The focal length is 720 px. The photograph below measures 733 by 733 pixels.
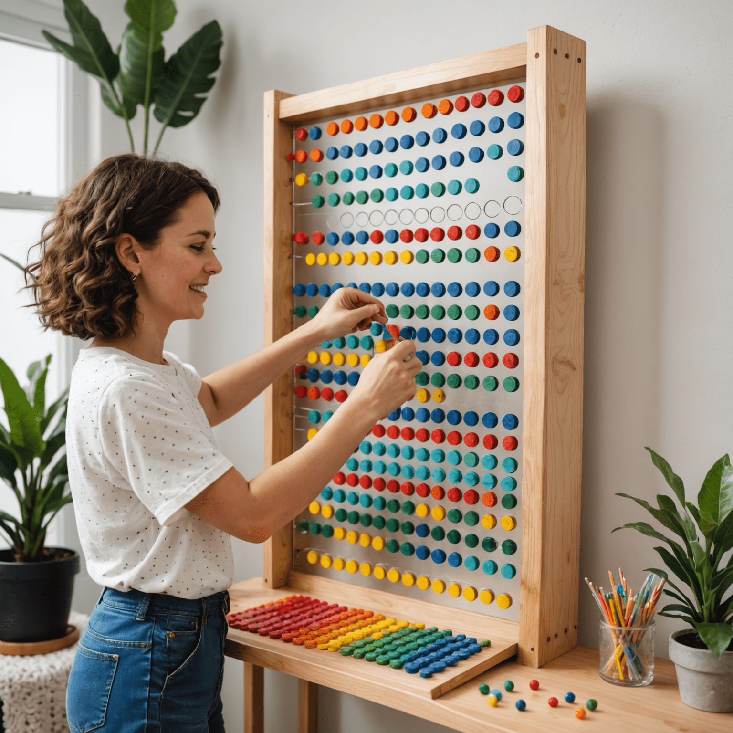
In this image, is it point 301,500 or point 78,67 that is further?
point 78,67

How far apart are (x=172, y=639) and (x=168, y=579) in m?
0.11

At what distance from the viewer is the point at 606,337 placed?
4.73 ft

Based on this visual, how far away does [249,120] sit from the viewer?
2090 mm

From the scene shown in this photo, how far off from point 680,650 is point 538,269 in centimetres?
67

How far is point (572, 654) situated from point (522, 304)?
2.28ft

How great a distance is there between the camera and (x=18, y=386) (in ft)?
6.30

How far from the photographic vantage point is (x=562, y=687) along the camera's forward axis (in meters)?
1.24

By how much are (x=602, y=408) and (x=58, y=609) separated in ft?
4.92

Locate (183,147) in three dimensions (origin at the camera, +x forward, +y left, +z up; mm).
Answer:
(2287, 581, 695)

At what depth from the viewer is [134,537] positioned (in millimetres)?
1238

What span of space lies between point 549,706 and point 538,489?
1.17 ft

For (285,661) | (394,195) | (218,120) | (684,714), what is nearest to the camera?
(684,714)

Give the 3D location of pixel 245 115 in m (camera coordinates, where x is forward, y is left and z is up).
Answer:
(2.10, 0.35, 0.73)

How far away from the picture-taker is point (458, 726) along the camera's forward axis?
3.74 feet

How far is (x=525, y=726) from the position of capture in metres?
1.10

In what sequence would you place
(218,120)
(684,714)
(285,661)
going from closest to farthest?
1. (684,714)
2. (285,661)
3. (218,120)

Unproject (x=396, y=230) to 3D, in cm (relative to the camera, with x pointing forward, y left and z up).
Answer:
(162, -7, 30)

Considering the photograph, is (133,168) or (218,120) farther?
(218,120)

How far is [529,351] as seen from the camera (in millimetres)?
1318

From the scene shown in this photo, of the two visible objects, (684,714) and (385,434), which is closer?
(684,714)

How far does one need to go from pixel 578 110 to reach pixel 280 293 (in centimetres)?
79

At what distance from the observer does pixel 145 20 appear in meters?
2.01
